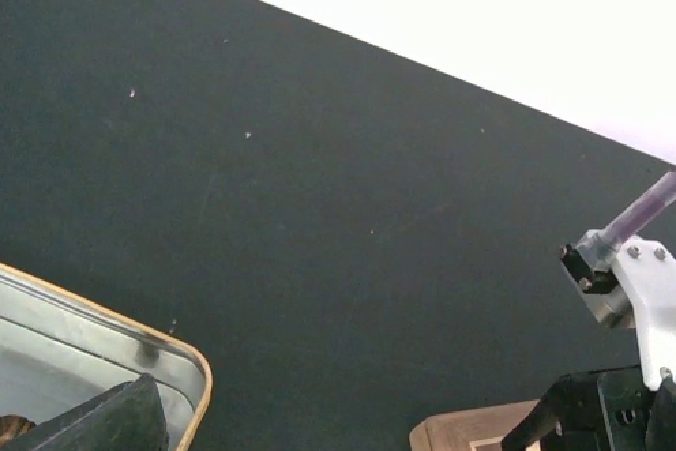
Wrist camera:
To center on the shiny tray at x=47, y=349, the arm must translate left.
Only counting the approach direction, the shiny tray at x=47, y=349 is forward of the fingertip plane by 13.7 centimeters.
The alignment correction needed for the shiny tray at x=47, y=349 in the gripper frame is 18.1 centimeters to the left and 9.6 centimeters down.
